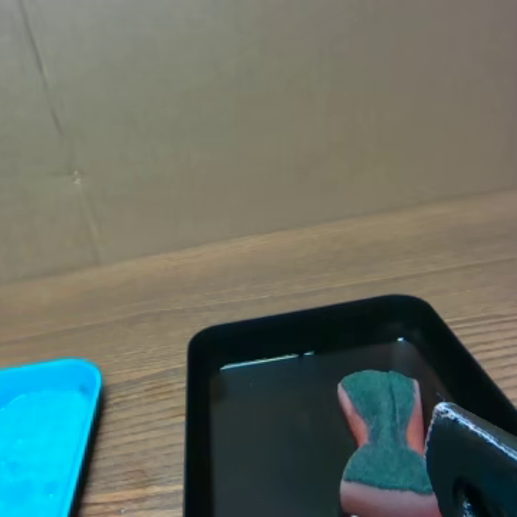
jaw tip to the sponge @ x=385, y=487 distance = 193 millimeters
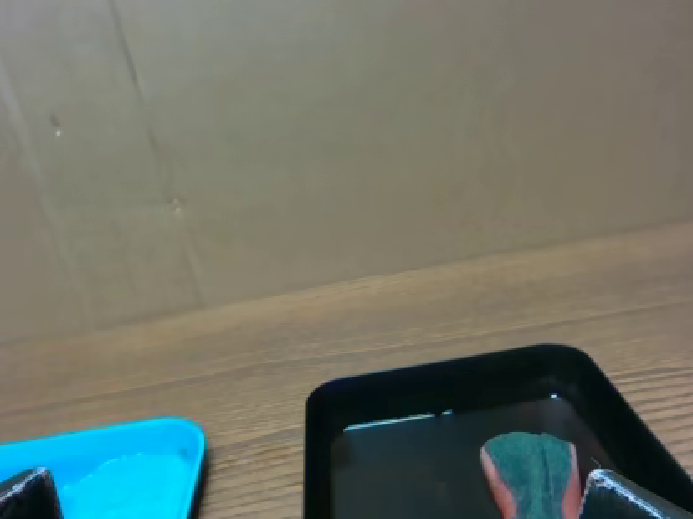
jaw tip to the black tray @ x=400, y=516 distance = 236 millimeters
